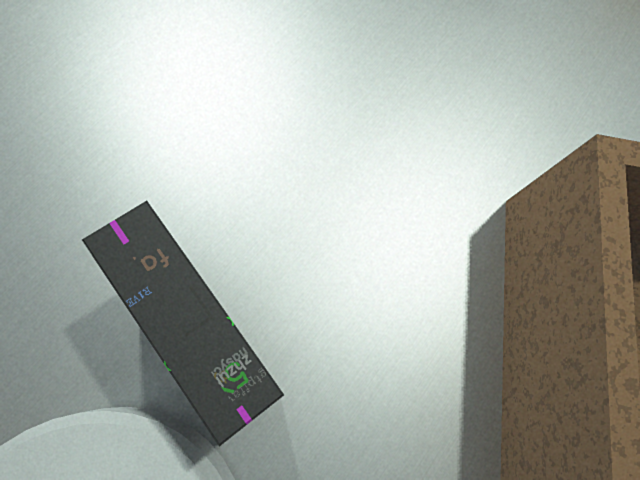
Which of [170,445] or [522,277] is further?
[522,277]

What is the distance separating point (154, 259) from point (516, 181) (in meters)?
0.202

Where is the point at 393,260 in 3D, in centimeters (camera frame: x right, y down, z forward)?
(3.8, 1.1, 24.3)

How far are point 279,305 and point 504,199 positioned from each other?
137 millimetres

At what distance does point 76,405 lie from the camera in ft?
0.681

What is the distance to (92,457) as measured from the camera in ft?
0.563

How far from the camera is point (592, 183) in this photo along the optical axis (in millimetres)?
186

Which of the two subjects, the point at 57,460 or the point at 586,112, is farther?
the point at 586,112

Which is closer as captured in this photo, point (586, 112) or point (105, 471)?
point (105, 471)

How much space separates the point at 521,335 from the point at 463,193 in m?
0.082

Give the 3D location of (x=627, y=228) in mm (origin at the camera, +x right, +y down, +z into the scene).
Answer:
(117, -4, 178)

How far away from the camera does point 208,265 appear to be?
0.231 m

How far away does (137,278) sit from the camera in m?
0.154

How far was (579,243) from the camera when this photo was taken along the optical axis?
0.617 feet

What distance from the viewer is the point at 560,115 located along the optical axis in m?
0.280

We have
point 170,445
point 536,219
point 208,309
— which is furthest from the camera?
point 536,219

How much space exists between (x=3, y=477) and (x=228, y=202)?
14.4 cm

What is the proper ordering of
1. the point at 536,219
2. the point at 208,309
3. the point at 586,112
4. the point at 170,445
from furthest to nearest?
the point at 586,112
the point at 536,219
the point at 170,445
the point at 208,309

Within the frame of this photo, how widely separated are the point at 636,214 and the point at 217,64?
0.761 ft

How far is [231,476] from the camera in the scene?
19.9 cm

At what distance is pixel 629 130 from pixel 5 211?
34.9cm

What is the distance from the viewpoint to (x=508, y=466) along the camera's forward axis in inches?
8.40

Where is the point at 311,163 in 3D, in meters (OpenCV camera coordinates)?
(-0.005, -0.041, 0.253)
